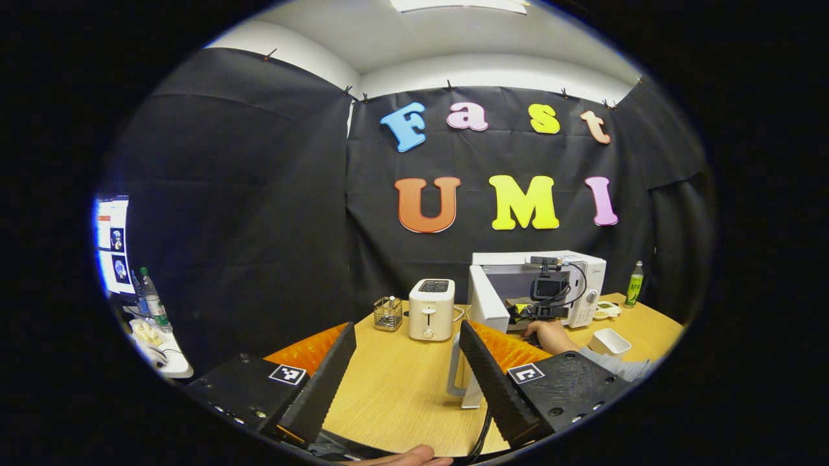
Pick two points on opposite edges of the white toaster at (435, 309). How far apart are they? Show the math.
Actual span: about 11.4 cm
Edge pixels: (408, 309), (453, 309)
Span in the image = 453 - 408 = 45 px
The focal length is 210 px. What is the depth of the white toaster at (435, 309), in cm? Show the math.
Distance from the camera = focal length * actual span / span in the image = 210 * 11.4 / 45 = 53.2 cm
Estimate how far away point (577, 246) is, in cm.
73.4
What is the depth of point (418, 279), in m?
0.939
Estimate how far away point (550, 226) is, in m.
0.789
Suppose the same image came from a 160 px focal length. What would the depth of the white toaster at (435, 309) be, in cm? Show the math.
Distance from the camera = focal length * actual span / span in the image = 160 * 11.4 / 45 = 40.5 cm
